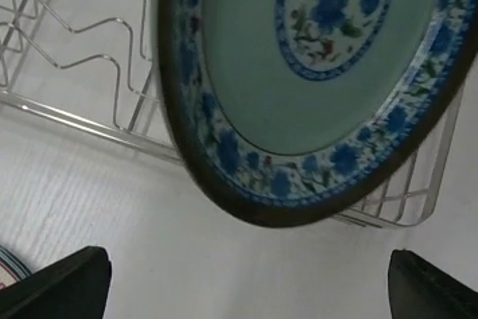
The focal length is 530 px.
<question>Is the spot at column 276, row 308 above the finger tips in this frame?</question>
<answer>no</answer>
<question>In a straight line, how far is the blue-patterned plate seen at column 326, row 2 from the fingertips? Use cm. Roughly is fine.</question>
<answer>8</answer>
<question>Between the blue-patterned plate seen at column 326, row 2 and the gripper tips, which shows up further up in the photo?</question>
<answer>the blue-patterned plate seen at column 326, row 2</answer>
